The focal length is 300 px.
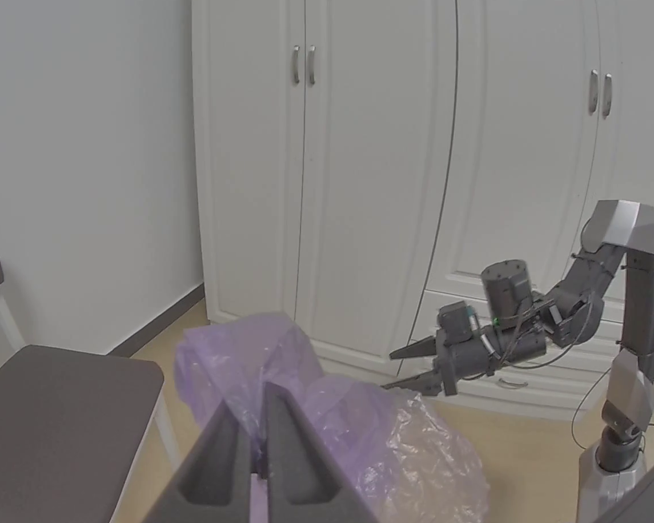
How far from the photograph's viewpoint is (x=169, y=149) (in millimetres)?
1016

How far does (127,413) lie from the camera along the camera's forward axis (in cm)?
39.8

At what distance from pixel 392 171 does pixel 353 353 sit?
0.633 metres

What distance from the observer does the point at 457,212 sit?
790 mm

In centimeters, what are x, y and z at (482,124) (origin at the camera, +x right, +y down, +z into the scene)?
(40.9, -33.0, 68.3)

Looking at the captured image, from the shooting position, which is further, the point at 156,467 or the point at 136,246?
the point at 136,246

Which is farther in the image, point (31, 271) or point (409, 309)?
point (409, 309)

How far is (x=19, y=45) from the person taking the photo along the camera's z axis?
0.350m

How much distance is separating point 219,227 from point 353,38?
2.445 feet

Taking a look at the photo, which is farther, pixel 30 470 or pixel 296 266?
pixel 296 266

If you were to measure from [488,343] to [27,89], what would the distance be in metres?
1.086

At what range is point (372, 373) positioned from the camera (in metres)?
1.086

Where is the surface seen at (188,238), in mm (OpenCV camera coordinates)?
(-636, -102, 1260)

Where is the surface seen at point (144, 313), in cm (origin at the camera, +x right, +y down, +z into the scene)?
(-74.7, 23.2, 106.9)

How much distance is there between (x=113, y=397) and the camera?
413 mm

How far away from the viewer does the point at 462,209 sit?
78.4 cm

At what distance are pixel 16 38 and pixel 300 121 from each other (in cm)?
82.5

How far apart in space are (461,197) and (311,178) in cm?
42.1

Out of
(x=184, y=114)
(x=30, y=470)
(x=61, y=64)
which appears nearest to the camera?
(x=30, y=470)

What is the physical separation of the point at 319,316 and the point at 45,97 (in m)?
1.098

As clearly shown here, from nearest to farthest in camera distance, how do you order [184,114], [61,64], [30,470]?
1. [30,470]
2. [61,64]
3. [184,114]

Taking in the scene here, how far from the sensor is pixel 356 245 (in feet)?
2.963

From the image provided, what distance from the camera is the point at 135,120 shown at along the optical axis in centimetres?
81.6
